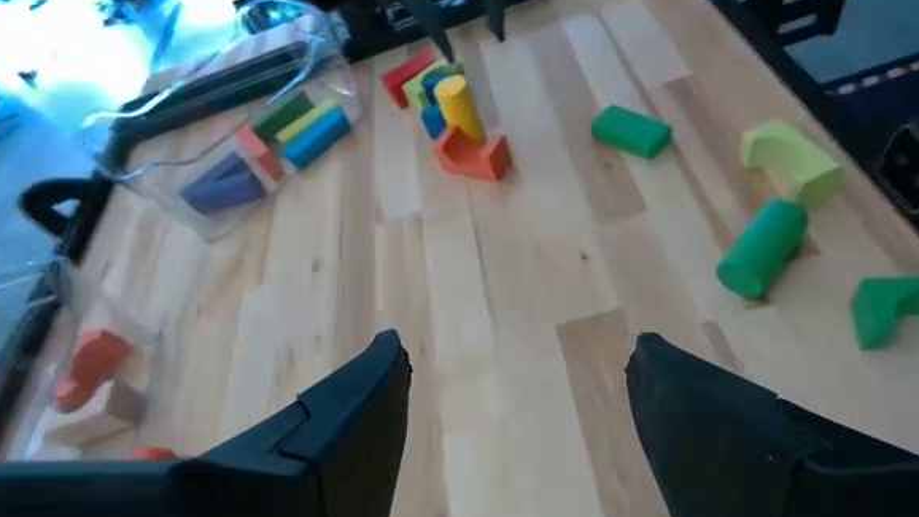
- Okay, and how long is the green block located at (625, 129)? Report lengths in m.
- 0.064 m.
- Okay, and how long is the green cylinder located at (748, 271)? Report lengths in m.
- 0.066 m.
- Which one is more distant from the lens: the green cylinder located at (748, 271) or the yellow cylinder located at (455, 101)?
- The yellow cylinder.
